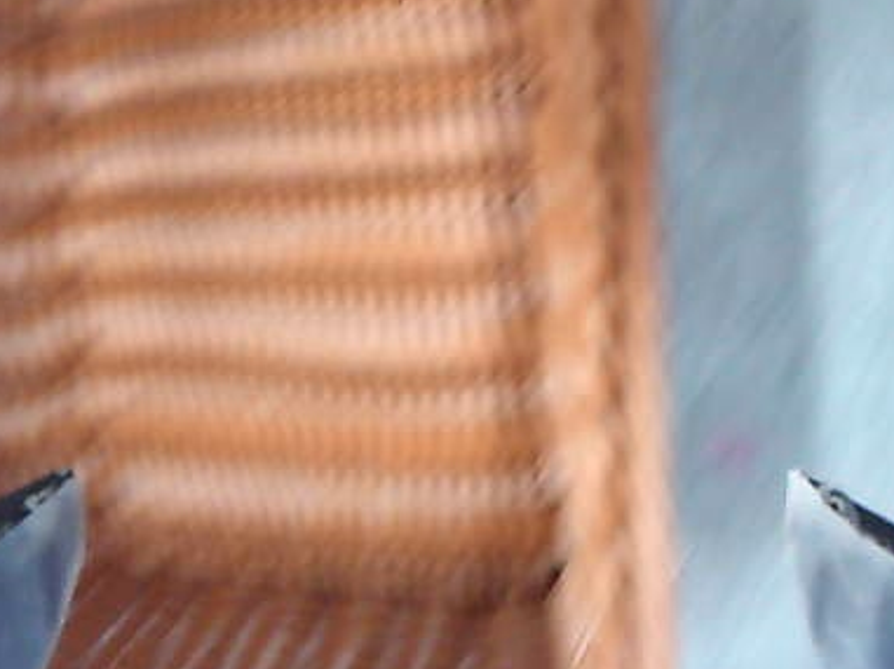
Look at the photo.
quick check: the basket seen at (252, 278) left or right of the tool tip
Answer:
left
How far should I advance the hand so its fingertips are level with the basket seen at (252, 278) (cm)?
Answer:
13.2
